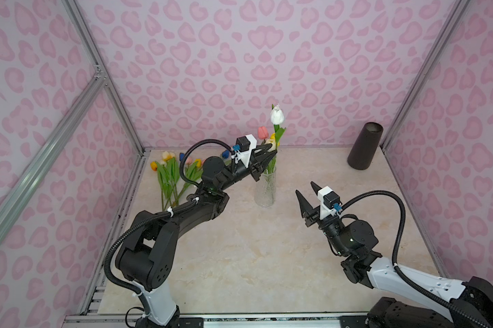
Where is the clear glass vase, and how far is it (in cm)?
(265, 194), 101.2 cm
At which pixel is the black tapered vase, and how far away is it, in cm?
(367, 139), 103.4 cm
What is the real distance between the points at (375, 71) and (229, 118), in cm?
60.8
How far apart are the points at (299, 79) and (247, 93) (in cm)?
21.5
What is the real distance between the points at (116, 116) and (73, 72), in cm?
27.0
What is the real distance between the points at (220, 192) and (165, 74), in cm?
56.3
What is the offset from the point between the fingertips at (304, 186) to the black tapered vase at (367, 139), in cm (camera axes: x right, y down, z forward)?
32.0, -17.0, 29.4
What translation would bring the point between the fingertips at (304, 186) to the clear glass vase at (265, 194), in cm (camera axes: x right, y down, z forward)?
-9.5, 4.8, 27.2
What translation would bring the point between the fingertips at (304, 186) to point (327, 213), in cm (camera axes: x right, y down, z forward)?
4.6, 6.8, -6.6
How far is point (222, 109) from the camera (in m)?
1.10
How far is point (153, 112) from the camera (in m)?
1.10
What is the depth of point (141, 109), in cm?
108.8
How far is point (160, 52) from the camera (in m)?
0.91
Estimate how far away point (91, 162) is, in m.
0.91
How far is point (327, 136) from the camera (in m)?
1.23
